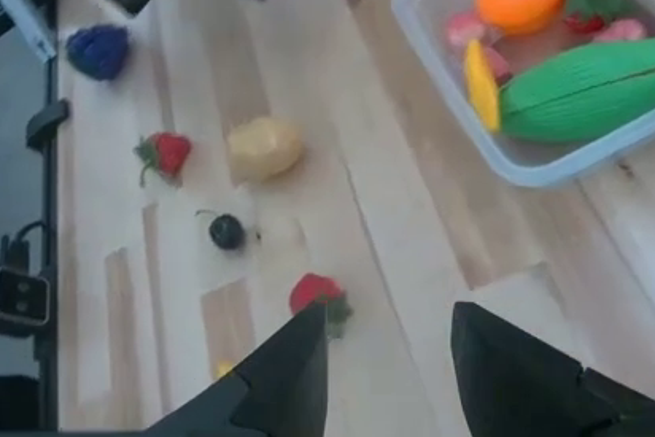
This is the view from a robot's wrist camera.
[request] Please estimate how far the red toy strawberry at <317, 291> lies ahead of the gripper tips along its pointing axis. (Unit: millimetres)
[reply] Still 172 millimetres.
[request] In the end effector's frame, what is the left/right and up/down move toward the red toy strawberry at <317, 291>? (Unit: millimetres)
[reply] Go 26 millimetres to the left and 80 millimetres down.
